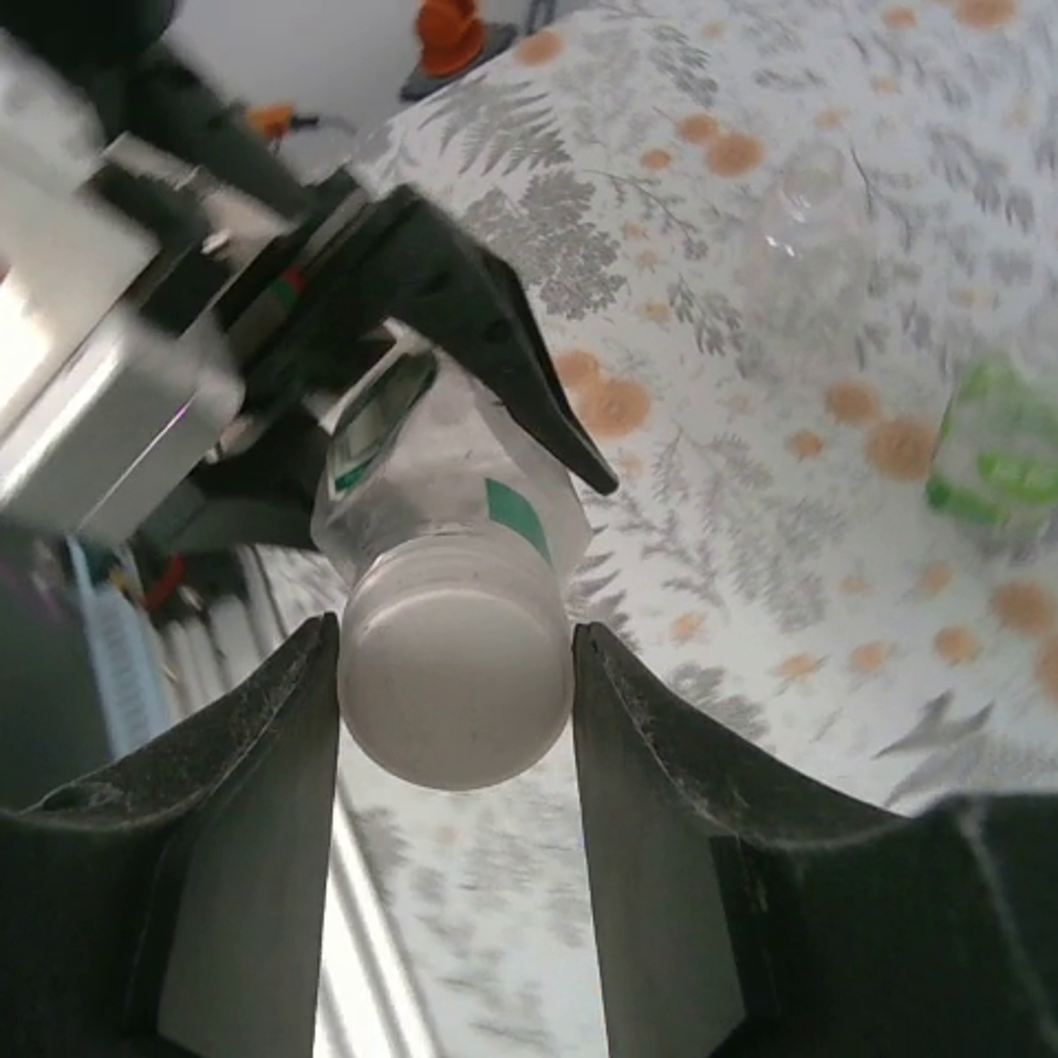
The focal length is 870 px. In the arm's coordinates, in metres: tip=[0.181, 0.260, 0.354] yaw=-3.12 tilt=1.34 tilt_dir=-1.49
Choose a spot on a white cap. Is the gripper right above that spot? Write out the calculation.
White cap: at (455, 673)
Going straight down, the gripper lands at: (461, 637)
Error right in the image ≈ 0.003 m
Error up in the image ≈ -0.010 m
Image right, in the arm's axes = (cos(yaw), sin(yaw)) = (cos(-3.12), sin(-3.12)) = (-1.000, -0.022)
Image up, in the arm's axes = (-sin(yaw), cos(yaw)) = (0.022, -1.000)
Move = error right × image right + error up × image up = 0.003 × (-1.000, -0.022) + (-0.010) × (0.022, -1.000) = (-0.003, 0.010) m
Target = tip + move = (0.181, 0.260) + (-0.003, 0.010) = (0.178, 0.270) m
Length of the move = √((-0.003)² + 0.010²) = 0.010 m
Lined up (within 0.02 m)? 0.010 < 0.02, so yes
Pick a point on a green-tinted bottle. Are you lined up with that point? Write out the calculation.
Green-tinted bottle: at (1021, 417)
Going straight down, the gripper lands at: (461, 637)
Error right in the image ≈ 0.180 m
Error up in the image ≈ 0.154 m
Image right, in the arm's axes = (cos(yaw), sin(yaw)) = (cos(-3.12), sin(-3.12)) = (-1.000, -0.022)
Image up, in the arm's axes = (-sin(yaw), cos(yaw)) = (0.022, -1.000)
Move = error right × image right + error up × image up = 0.180 × (-1.000, -0.022) + 0.154 × (0.022, -1.000) = (-0.177, -0.158) m
Target = tip + move = (0.181, 0.260) + (-0.177, -0.158) = (0.004, 0.102) m
Length of the move = √((-0.177)² + (-0.158)²) = 0.237 m
Lined up (within 0.02 m)? 0.237 ≥ 0.02, so no
